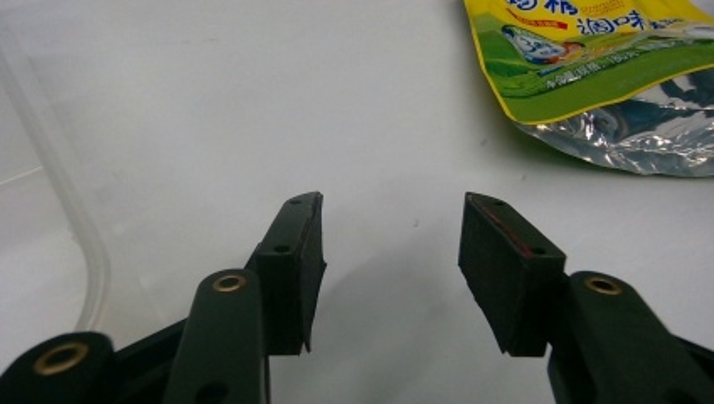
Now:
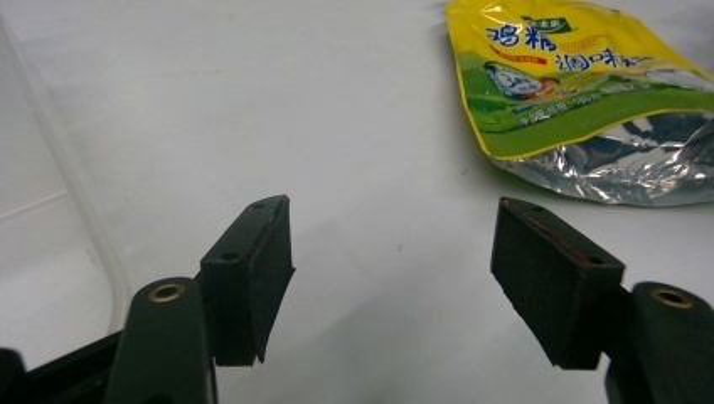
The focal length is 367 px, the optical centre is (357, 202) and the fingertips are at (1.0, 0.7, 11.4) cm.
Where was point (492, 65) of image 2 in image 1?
[510, 28]
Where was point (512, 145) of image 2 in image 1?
[539, 110]
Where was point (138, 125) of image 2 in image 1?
[129, 97]
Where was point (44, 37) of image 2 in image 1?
[24, 5]
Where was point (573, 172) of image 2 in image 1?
[602, 141]
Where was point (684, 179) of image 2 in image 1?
out of view
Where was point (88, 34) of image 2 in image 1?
[72, 1]
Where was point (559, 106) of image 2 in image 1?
[591, 66]
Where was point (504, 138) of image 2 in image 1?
[529, 103]
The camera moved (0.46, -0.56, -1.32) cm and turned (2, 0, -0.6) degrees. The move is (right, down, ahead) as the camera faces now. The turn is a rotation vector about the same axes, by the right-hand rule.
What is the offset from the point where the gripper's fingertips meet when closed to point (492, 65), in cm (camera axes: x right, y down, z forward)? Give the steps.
In image 1: (510, 28)
Lens distortion: small
With the camera's turn undone = (510, 28) rotated by (-2, 0, 0.6) degrees = (509, 45)
Disparity in y = 45 - 65 = -20 px
Pixels from centre = 45 - 202 = -157 px
Depth = (focal length × move down - pixels from centre × move ahead) / disparity = (367 × (-0.56) - (-157) × (-1.32)) / (-20) = (-205.52 - 207.24) / (-20) = -412.76 / (-20) = 20.6 cm
Right of the camera = (x - centre x) × depth / focal length = (492 - 357) × 20.6 / 367 = 7.6 cm
Down from the camera = (y - centre y) × depth / focal length = (65 - 202) × 20.6 / 367 = -7.7 cm
From the fingertips = (right, down, depth) - fingertips = (7.6, -7.7, 20.6) - (1.0, 0.7, 11.4) = (6.6, -8.4, 9.2) cm
Between the fingers? no
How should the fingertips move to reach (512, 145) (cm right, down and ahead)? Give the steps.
In image 1: (539, 110)
Lens distortion: small
With the camera's turn undone = (539, 110) rotated by (-2, 0, 0.6) degrees = (538, 125)
Disparity in x = 538 - 512 = 26 px
Pixels from centre = 538 - 357 = 181 px
Depth = (focal length × move right - pixels from centre × move ahead) / disparity = (367 × 0.46 - 181 × (-1.32)) / 26 = (168.82 - (-238.92)) / 26 = 407.74 / 26 = 15.7 cm
Right of the camera = (x - centre x) × depth / focal length = (512 - 357) × 15.7 / 367 = 6.6 cm
Down from the camera = (y - centre y) × depth / focal length = (145 - 202) × 15.7 / 367 = -2.4 cm
From the fingertips = (right, down, depth) - fingertips = (6.6, -2.4, 15.7) - (1.0, 0.7, 11.4) = (5.6, -3.1, 4.3) cm
Between the fingers? no
